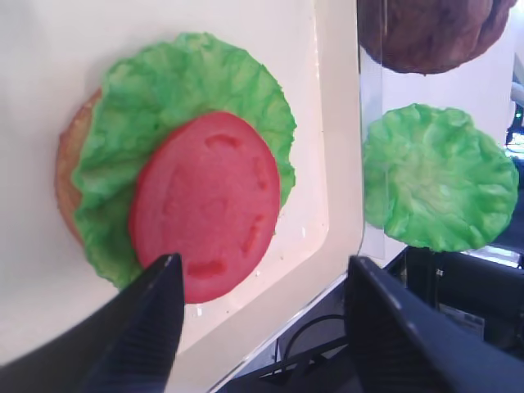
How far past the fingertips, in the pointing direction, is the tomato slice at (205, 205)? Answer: 0.051 meters
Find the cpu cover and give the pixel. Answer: not visible
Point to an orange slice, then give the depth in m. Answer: not in this picture
